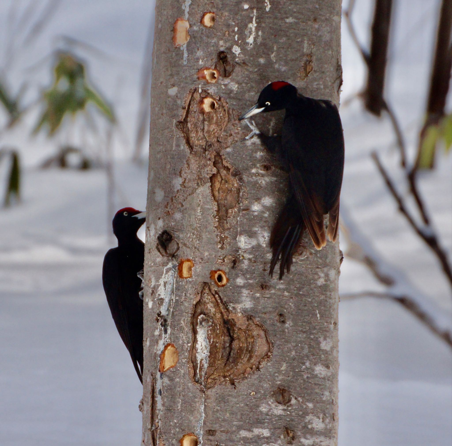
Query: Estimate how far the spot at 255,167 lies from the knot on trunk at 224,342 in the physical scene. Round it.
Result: 0.4 meters
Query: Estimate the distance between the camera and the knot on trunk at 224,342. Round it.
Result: 1.8 meters
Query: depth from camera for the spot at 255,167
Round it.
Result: 1.9 meters
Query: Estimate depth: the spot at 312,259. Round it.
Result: 1.9 meters
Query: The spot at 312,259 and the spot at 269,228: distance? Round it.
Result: 0.1 meters
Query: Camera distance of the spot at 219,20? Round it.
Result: 1.9 meters
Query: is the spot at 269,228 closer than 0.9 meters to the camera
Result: no
